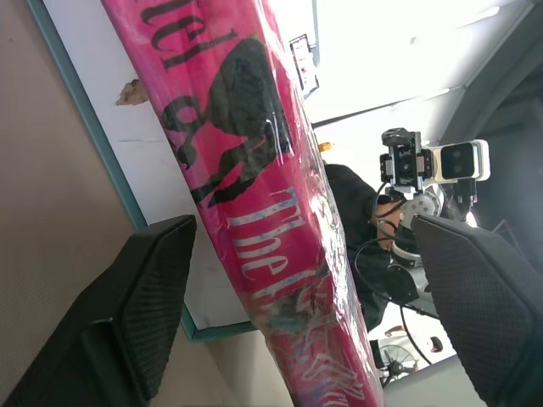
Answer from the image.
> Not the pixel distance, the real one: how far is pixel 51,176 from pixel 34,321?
39mm
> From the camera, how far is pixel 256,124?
70mm
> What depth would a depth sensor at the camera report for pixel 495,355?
66mm
